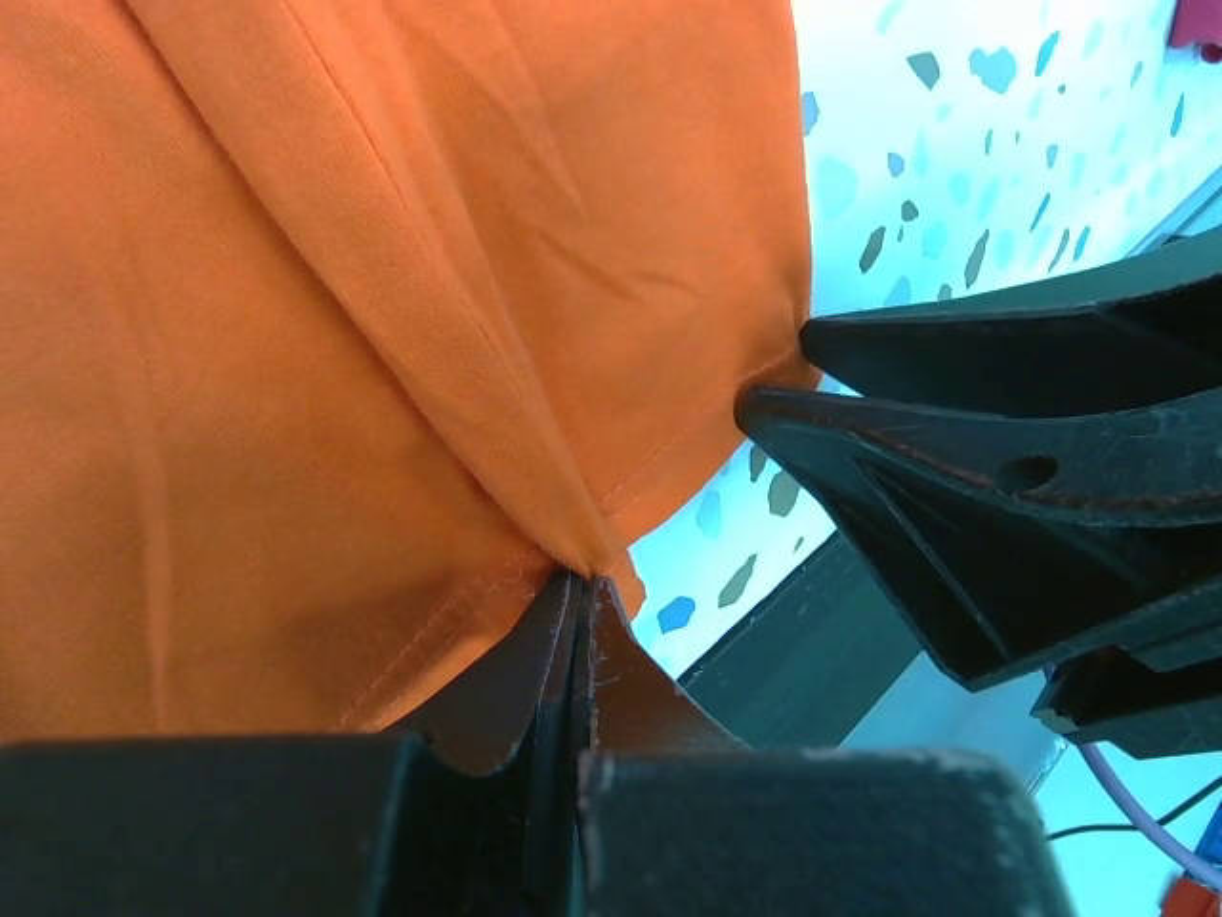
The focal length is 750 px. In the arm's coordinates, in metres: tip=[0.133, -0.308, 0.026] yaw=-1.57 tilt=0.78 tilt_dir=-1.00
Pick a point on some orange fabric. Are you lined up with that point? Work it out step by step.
Orange fabric: at (396, 297)
Going straight down, the gripper lands at: (537, 554)
Offset right in the picture: about -0.028 m
Offset up in the picture: about 0.061 m
Picture right, in the arm's axes = (cos(yaw), sin(yaw)) = (cos(-1.57), sin(-1.57)) = (0.001, -1.000)
Picture up, in the arm's axes = (-sin(yaw), cos(yaw)) = (1.000, 0.001)
Move = offset right * picture right + offset up * picture up = -0.028 * (0.001, -1.000) + 0.061 * (1.000, 0.001) = (0.061, 0.028) m
Goal = tip + move = (0.133, -0.308) + (0.061, 0.028) = (0.194, -0.280) m
Distance to move = sqrt(0.061^2 + 0.028^2) = 0.067 m
Lined up (within 0.02 m)? 0.067 >= 0.02, so no
